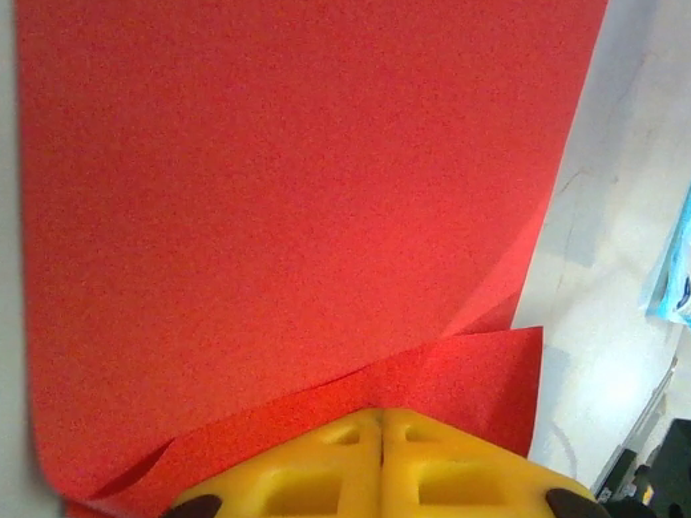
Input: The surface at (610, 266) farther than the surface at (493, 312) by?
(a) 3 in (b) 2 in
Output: (a) 3 in
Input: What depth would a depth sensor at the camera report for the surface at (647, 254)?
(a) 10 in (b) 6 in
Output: (a) 10 in
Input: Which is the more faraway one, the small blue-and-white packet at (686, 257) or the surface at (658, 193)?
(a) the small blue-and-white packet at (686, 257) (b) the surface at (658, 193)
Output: (a) the small blue-and-white packet at (686, 257)
